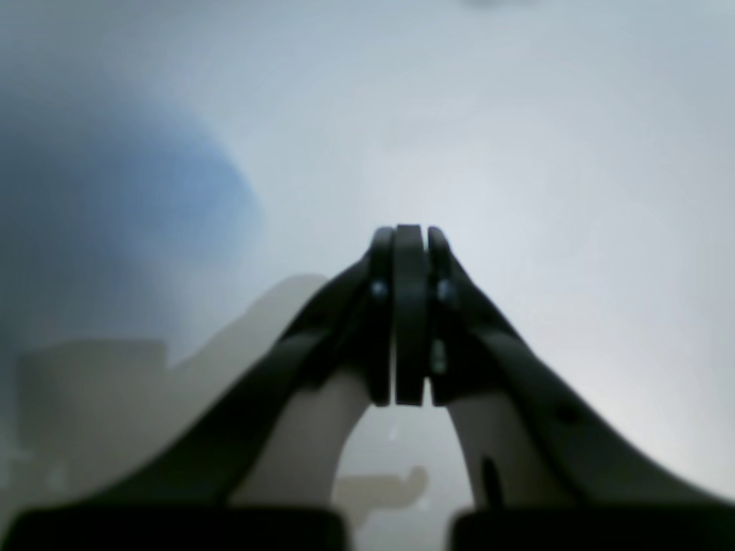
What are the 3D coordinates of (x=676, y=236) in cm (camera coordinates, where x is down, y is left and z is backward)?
(-1.8, -14.4, -18.1)

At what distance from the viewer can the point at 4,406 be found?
16.8cm

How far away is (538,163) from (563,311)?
0.07 metres

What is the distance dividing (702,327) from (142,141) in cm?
25.7

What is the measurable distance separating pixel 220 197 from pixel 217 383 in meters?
0.07

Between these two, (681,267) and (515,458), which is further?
(681,267)

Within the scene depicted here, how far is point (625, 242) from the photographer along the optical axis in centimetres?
18.0

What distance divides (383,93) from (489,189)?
61mm

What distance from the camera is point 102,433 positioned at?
168mm

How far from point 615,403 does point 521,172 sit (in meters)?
0.11

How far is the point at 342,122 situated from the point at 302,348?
12.8 cm

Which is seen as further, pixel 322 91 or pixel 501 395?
pixel 322 91

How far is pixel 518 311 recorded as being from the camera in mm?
175

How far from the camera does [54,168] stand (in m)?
0.17

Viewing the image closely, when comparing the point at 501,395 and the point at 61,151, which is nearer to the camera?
the point at 501,395

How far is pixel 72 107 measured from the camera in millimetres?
176

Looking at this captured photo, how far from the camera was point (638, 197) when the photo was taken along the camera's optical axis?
0.18 m

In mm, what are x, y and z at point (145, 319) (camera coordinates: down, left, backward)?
(17, 86, -171)

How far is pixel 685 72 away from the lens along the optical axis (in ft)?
0.61

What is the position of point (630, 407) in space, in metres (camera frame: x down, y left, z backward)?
(0.059, -0.118, -0.175)

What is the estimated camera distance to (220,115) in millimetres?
177
